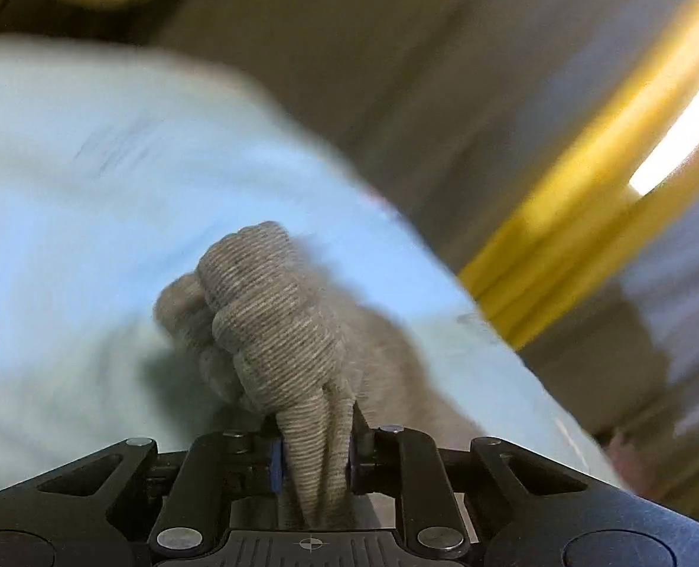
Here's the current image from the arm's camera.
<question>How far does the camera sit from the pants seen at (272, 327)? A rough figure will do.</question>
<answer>Depth: 5 inches.</answer>
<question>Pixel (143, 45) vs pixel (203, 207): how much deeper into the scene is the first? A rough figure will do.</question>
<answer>35 inches, approximately.</answer>
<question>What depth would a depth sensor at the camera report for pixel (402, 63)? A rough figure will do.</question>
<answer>38 inches.</answer>
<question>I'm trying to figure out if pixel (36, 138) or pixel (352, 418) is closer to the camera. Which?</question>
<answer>Pixel (352, 418).</answer>
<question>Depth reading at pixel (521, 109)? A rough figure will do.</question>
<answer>Roughly 37 inches from the viewpoint.</answer>
